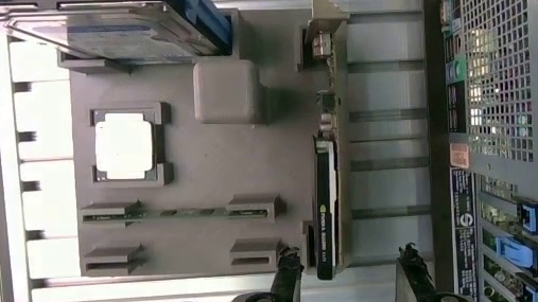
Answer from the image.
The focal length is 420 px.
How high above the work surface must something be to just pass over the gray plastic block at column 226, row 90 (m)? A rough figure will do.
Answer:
0.15 m
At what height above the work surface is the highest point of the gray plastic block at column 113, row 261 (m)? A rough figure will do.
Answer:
0.03 m
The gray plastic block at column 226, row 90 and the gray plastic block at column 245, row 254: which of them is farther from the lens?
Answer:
The gray plastic block at column 245, row 254
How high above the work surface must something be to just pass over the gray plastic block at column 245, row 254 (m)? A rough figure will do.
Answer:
0.03 m
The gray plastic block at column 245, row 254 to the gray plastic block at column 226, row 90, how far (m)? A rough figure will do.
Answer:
0.16 m
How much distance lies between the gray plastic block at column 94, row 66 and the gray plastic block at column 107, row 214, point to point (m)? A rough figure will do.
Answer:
0.11 m
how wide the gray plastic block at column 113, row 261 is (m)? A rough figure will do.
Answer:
0.02 m
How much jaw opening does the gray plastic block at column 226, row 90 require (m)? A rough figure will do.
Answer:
0.03 m
